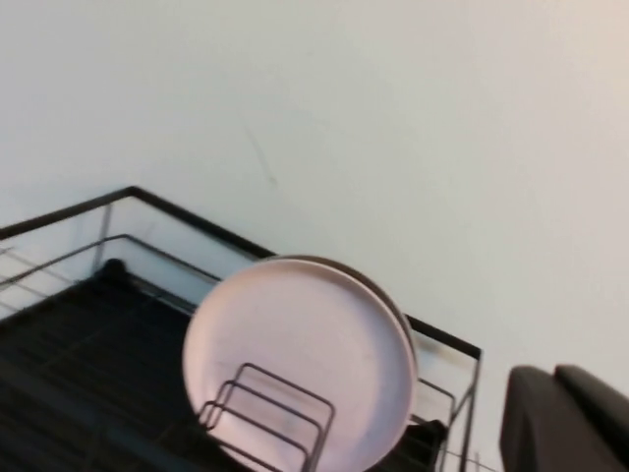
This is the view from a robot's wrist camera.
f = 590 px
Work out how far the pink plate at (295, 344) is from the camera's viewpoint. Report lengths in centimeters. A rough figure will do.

Depth: 47 cm.

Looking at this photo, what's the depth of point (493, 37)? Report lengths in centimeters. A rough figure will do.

49 cm.

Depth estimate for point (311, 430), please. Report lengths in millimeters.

Point (311, 430) sits about 475 mm away.

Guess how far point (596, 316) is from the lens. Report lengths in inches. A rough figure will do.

That's 21 in.

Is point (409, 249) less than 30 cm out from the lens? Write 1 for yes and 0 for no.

0

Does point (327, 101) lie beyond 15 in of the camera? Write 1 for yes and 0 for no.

1

